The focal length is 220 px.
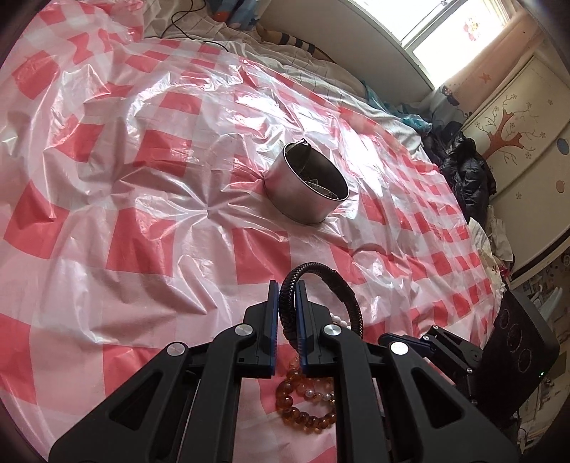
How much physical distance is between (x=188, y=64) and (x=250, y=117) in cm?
20.6

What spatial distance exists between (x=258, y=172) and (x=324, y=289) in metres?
0.158

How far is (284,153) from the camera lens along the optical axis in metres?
0.235

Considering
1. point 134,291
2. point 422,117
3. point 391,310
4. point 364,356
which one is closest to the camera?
point 364,356

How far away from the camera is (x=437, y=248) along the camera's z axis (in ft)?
1.375

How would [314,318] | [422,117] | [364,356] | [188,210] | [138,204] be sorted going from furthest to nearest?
[422,117] → [188,210] → [138,204] → [314,318] → [364,356]

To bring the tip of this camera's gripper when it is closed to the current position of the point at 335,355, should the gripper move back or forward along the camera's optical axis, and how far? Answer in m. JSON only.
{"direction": "back", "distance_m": 0.061}

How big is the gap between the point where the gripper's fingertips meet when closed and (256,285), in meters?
0.057

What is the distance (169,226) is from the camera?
168 mm

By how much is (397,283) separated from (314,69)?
0.829m

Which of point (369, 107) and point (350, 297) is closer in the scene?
point (350, 297)

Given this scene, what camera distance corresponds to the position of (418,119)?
95.2 centimetres

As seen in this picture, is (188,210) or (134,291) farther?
(188,210)

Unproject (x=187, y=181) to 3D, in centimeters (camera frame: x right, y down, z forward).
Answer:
(-9.5, -5.1, 20.1)

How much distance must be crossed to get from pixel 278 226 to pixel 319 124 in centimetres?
34.8

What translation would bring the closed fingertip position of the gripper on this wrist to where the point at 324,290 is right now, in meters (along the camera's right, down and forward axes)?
(0.041, 0.023, 0.081)

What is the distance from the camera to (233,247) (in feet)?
0.632

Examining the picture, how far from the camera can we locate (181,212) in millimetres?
186

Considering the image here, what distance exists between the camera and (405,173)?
0.666 metres

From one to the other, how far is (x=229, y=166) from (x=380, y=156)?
1.693ft

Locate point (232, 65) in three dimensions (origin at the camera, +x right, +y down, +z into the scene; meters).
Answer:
(-0.118, -0.391, 0.396)

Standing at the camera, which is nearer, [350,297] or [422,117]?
[350,297]

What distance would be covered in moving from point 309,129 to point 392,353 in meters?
0.442

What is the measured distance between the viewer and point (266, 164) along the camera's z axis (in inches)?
11.06

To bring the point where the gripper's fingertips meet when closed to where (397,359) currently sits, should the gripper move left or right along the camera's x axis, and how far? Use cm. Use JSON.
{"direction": "right", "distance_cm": 4.0}

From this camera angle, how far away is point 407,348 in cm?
6.4

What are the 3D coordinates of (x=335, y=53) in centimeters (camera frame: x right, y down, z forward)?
(26.5, -90.3, 81.4)
